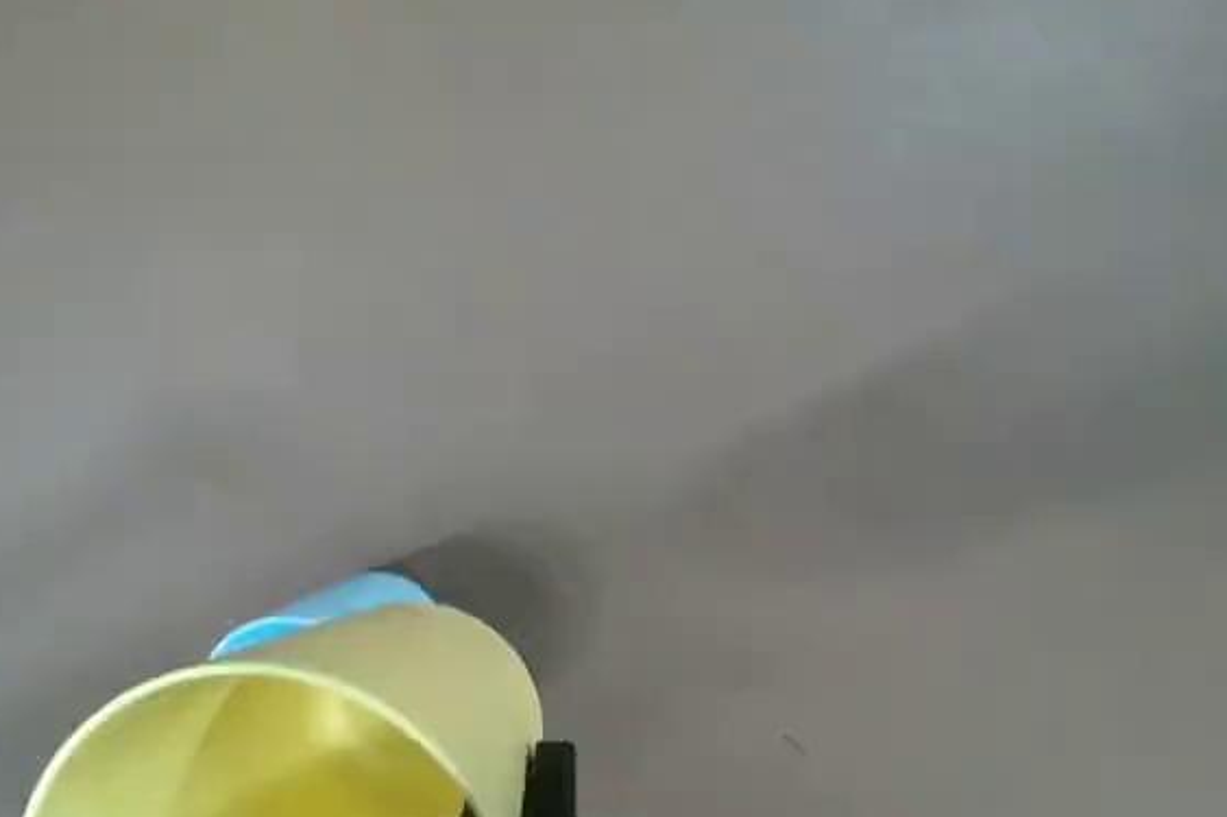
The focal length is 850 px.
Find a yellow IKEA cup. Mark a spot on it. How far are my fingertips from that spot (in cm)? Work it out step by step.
Where the fingertips would meet: pixel (534, 776), depth: about 15.6 cm
Yellow IKEA cup: pixel (332, 739), depth: about 18.9 cm
Forward = object depth - fingertip depth = 18.9 - 15.6 = 3.3 cm
Right of the fingertips: about -4.7 cm
Down from the fingertips: about 0.4 cm
Total distance = sqrt(forward^2 + right^2 + down^2) = sqrt(3.3^2 + (-4.7)^2 + 0.4^2) = 5.8 cm
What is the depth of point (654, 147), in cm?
31.4
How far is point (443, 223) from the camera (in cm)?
33.2
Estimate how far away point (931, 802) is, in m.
0.348
